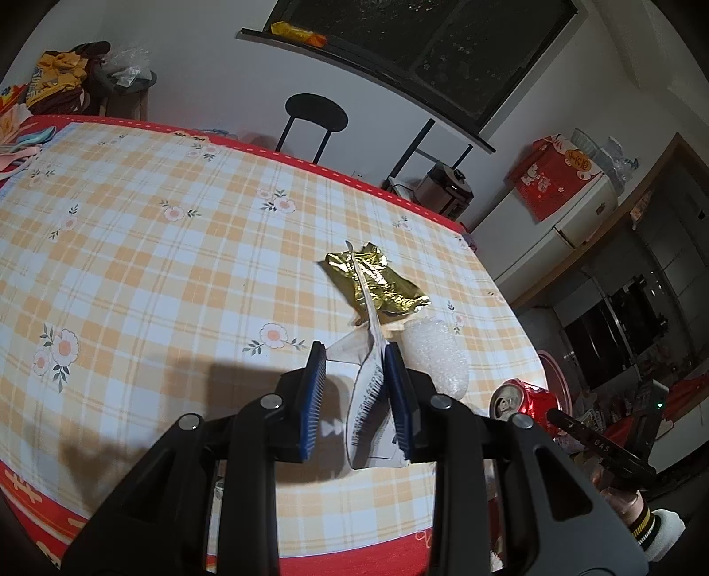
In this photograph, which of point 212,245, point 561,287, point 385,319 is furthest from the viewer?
point 561,287

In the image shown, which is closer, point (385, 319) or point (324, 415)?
point (324, 415)

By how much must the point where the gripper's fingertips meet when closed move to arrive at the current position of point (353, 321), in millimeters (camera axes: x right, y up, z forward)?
(-2, -13, 216)

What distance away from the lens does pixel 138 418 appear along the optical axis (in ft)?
0.53

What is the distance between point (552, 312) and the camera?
279.9 cm

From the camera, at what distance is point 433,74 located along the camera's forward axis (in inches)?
44.74

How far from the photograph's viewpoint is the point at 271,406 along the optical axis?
0.240ft

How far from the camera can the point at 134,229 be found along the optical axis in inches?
10.14

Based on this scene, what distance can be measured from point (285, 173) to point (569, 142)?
1.79 meters

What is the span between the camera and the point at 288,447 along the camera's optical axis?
6.1 cm

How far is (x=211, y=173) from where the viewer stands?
382 millimetres

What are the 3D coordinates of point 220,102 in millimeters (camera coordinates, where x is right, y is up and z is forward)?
(-603, 820, 919)

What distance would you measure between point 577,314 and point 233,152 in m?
3.65

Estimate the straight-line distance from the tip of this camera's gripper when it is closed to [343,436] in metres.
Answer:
0.17

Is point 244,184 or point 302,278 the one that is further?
point 244,184

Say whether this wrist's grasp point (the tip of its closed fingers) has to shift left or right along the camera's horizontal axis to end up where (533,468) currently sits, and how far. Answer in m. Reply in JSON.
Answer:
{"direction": "right", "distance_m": 0.043}

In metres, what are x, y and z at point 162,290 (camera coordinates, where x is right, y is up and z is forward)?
(-0.208, -0.007, 0.242)

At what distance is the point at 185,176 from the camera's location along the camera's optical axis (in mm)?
351

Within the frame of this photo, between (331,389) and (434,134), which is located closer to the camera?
(331,389)

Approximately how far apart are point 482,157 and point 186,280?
1.82 metres

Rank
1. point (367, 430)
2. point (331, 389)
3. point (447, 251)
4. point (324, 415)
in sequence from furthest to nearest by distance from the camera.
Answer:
point (447, 251), point (331, 389), point (324, 415), point (367, 430)

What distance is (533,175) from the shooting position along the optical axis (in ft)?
4.67

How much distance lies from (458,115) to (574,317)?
277.4 cm

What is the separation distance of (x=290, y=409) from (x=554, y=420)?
32.4cm

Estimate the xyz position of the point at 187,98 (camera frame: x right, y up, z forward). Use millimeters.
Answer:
(-746, 831, 833)

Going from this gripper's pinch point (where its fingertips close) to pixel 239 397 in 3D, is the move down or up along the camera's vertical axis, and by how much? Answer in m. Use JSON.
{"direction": "down", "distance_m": 0.072}

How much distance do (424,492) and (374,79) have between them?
1430 mm
